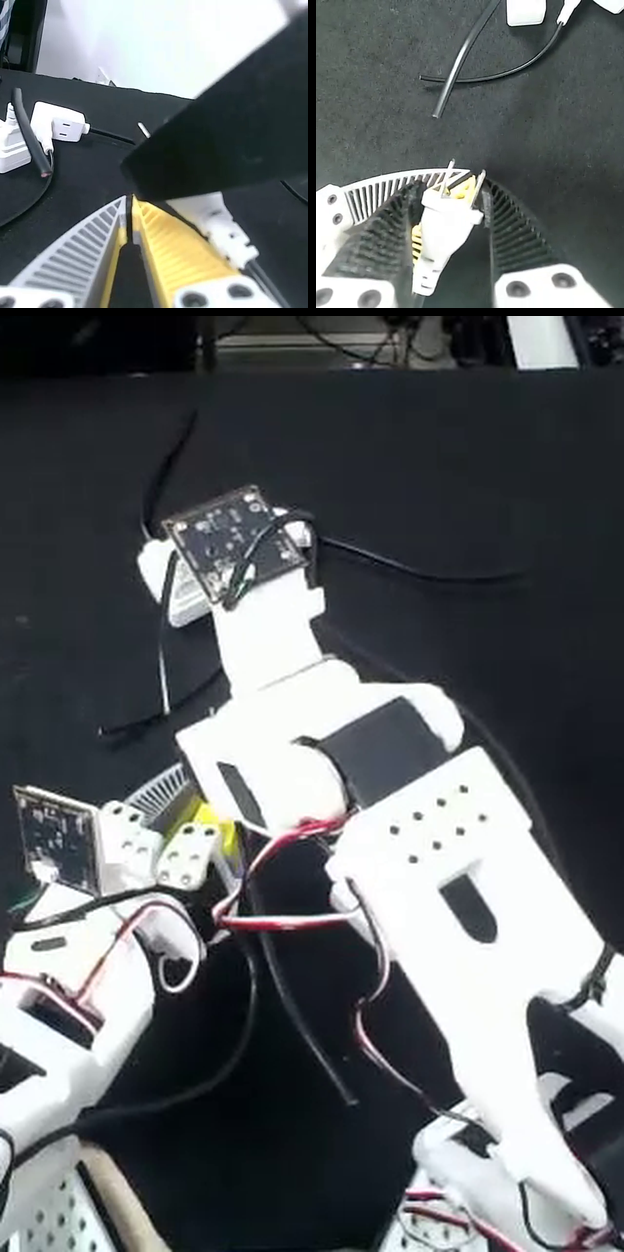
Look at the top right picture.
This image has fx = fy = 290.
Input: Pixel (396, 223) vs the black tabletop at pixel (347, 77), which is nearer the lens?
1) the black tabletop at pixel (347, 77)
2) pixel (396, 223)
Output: 2) pixel (396, 223)
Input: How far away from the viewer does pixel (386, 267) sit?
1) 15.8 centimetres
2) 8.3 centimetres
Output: 2) 8.3 centimetres
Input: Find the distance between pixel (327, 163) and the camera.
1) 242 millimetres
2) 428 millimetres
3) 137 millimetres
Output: 1) 242 millimetres
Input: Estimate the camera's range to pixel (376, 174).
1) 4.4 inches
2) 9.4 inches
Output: 2) 9.4 inches
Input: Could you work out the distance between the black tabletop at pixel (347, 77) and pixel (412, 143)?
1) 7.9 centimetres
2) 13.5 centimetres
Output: 1) 7.9 centimetres
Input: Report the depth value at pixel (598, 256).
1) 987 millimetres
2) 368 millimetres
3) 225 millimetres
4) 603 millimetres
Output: 3) 225 millimetres
